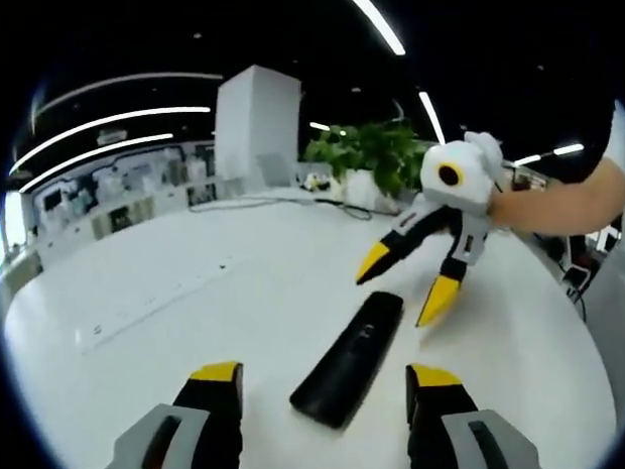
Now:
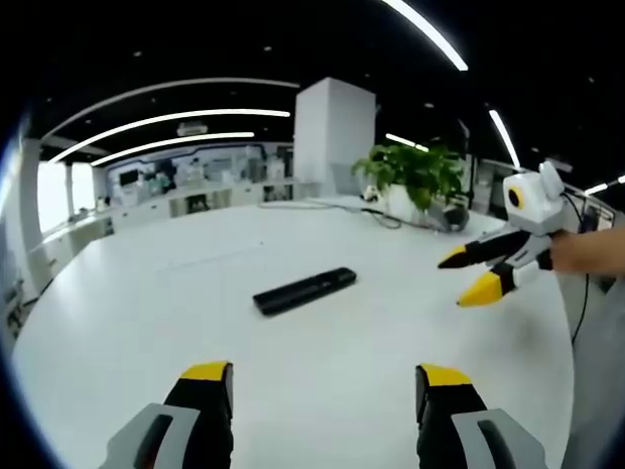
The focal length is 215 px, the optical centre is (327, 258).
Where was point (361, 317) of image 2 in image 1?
[448, 362]
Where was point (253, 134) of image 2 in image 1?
[172, 135]
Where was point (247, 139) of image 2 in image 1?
[165, 141]
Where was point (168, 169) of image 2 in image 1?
[90, 185]
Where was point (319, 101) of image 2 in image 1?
[242, 91]
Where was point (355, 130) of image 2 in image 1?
[279, 119]
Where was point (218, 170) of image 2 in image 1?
[138, 179]
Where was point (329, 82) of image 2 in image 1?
[254, 70]
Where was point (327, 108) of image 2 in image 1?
[250, 98]
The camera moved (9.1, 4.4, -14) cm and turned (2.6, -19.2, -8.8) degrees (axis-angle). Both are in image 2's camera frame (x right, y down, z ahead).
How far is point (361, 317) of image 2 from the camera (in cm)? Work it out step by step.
Match in image 1: (448, 362)
Lens distortion: too large to triangulate
Depth by eye ≈ 24.3 cm
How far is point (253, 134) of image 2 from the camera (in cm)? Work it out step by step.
Match in image 1: (172, 135)
Lens distortion: too large to triangulate
Depth by eye ≈ 404.4 cm
